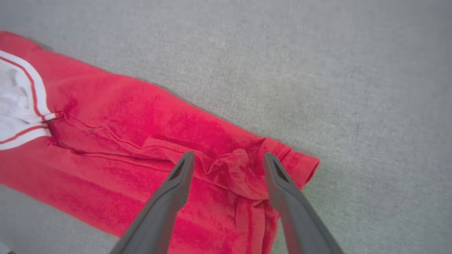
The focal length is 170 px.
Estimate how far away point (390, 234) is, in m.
0.146
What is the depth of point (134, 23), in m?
0.238
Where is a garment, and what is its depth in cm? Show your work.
Pixel: (101, 131)
Opposite edges: (99, 228), (162, 89)
Span in pixels = √((162 − 99)² + (228 − 89)²) = 153 px
Real span ≈ 15.7 cm
Depth = focal length × real span / span in pixels = 170 × 15.7 / 153 = 17.4 cm
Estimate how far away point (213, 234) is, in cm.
14.9
